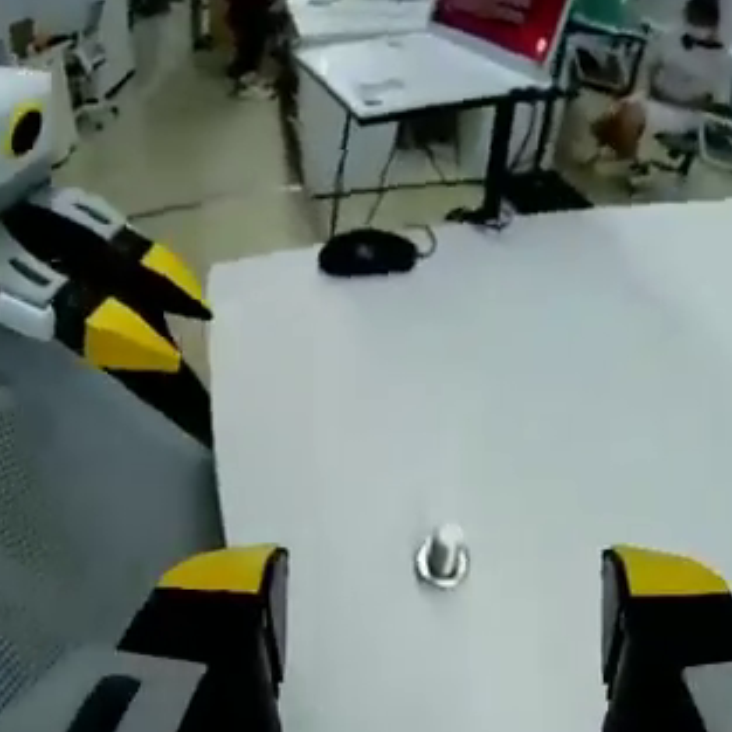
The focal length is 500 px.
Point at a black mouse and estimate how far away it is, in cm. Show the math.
Location: (354, 253)
Edges: (321, 251), (417, 251)
Size in pixels = 417 - 321 = 96 px
Real size ~ 11.3 cm
Depth = focal length * real size / size in pixels = 500 * 11.3 / 96 = 58.9 cm
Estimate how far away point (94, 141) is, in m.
3.31
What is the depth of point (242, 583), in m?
0.09
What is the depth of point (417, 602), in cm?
31.4
